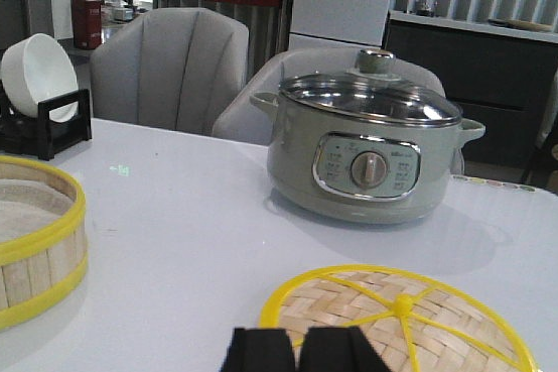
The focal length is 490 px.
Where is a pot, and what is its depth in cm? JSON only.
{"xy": [366, 141], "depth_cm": 54.7}
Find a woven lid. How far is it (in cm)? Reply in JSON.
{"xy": [446, 345], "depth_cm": 36.9}
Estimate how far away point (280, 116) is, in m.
0.61
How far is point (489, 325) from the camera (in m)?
0.42
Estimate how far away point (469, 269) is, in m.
0.56
